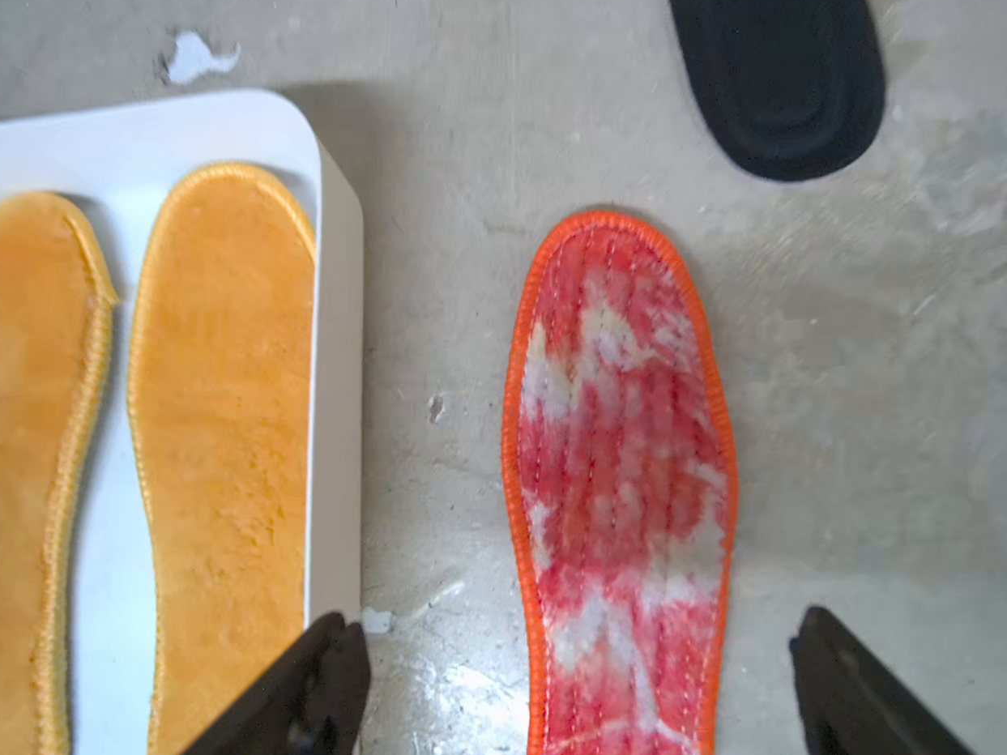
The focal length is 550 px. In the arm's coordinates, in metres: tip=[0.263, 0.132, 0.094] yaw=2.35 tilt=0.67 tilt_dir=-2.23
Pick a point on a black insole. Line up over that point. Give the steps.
Black insole: pixel (780, 46)
Going straight down, the gripper lands at: (599, 559)
Gap right in the image: about 0.063 m
Gap up in the image: about 0.158 m
Image right, in the arm's axes = (cos(yaw), sin(yaw)) = (cos(2.35), sin(2.35)) = (-0.703, 0.711)
Image up, in the arm's axes = (-sin(yaw), cos(yaw)) = (-0.711, -0.703)
Move = gap right * image right + gap up * image up = 0.063 * (-0.703, 0.711) + 0.158 * (-0.711, -0.703) = (-0.157, -0.066) m
New position = tip + move = (0.263, 0.132) + (-0.157, -0.066) = (0.106, 0.066) m
Distance to move = sqrt((-0.157)^2 + (-0.066)^2) = 0.170 m
Lined up already (within 0.02 m)? 0.170 >= 0.02, so no
